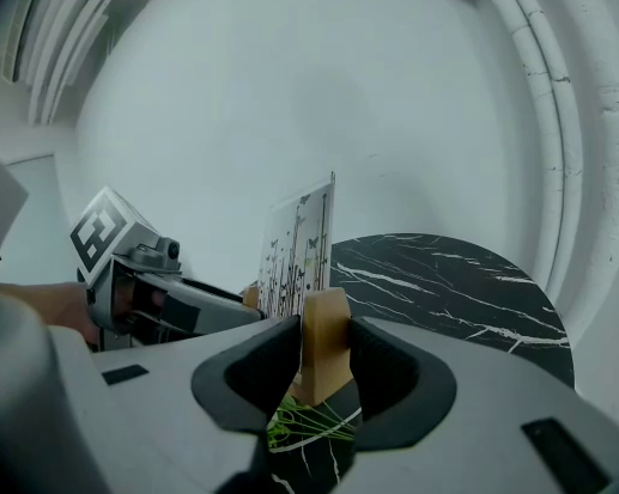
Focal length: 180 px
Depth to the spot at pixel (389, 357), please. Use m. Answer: 0.071
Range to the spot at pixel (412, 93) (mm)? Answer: 418
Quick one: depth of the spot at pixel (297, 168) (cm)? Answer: 63.9
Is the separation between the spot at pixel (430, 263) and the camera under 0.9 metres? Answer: yes
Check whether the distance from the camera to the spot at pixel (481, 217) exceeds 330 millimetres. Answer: yes
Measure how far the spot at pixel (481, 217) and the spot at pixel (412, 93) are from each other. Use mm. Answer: 521
